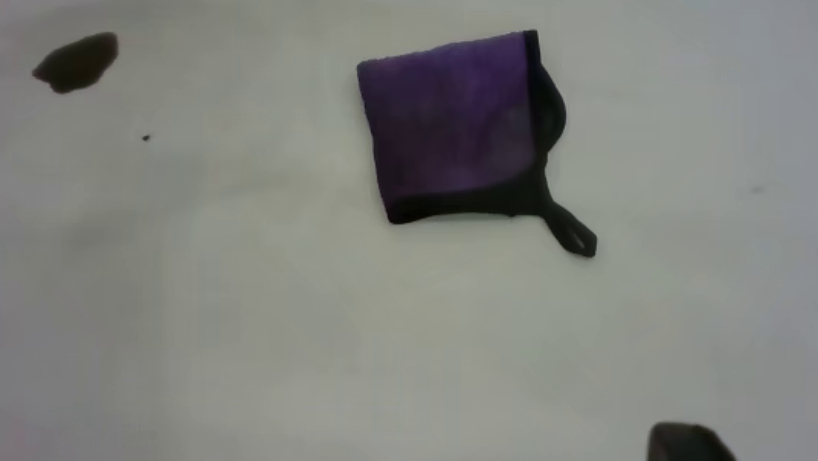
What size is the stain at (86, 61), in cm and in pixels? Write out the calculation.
True size ≈ 5.2 cm
Edge pixels: (40, 80), (118, 49)
Apparent size = √((118 − 40)² + (80 − 49)²) = 84 px
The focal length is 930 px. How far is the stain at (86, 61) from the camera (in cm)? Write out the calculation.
Depth = focal length × true size ÷ apparent size = 930 × 5.2 ÷ 84 = 57.6 cm
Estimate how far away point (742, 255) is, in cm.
53.8
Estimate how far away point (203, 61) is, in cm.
60.0
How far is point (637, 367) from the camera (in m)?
0.504
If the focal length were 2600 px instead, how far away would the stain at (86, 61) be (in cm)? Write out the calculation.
Depth = focal length × true size ÷ apparent size = 2600 × 5.2 ÷ 84 = 161.0 cm
